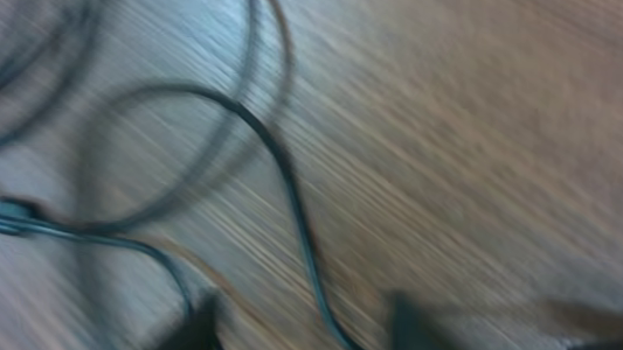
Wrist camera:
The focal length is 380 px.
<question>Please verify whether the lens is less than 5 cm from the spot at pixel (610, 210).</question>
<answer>no</answer>
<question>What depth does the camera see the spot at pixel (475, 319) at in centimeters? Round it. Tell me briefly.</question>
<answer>Somewhere near 12 cm.</answer>
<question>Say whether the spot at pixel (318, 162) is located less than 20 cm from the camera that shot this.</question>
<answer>yes</answer>
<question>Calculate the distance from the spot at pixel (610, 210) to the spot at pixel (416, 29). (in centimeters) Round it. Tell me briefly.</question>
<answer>~8 cm</answer>
